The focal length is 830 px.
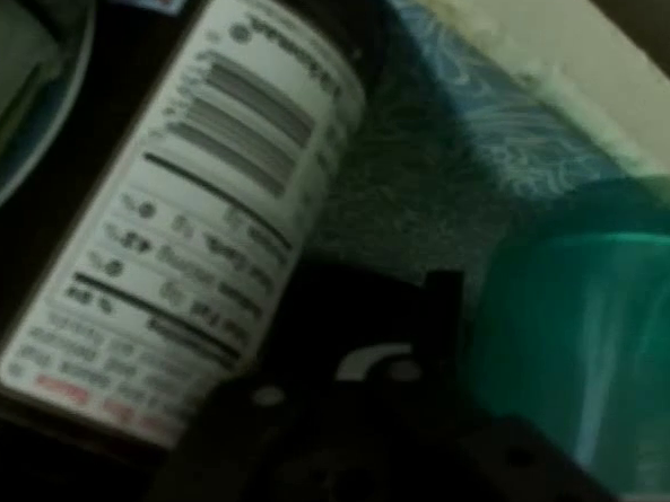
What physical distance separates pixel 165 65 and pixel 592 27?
7.7cm

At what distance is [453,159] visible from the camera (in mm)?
184

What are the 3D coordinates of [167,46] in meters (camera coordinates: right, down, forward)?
(-0.022, -0.028, 0.116)

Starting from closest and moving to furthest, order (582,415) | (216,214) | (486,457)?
(486,457), (216,214), (582,415)

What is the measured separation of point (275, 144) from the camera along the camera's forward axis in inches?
4.70

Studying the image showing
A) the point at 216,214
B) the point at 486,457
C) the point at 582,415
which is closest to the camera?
the point at 486,457

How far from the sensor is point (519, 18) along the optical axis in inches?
5.37

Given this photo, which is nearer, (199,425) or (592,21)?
(199,425)

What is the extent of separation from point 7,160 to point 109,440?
1.60 inches

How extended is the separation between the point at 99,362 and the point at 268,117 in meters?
0.039

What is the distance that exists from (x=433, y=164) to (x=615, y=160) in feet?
0.162

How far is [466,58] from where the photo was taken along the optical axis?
0.142 meters

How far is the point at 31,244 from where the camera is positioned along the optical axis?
0.358ft

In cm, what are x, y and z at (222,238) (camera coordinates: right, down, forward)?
(-1.4, -0.2, 11.4)

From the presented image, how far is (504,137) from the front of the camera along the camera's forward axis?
16.4 cm

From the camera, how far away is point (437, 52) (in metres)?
0.143

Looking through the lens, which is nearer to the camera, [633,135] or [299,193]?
[299,193]

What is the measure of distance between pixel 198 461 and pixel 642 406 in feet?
0.237

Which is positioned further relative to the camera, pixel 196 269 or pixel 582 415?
pixel 582 415

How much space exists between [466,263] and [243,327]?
144 mm

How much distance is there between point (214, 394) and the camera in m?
0.117

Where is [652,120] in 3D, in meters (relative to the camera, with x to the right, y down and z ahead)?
(0.061, -0.026, 0.153)

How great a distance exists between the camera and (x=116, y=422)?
4.19 inches
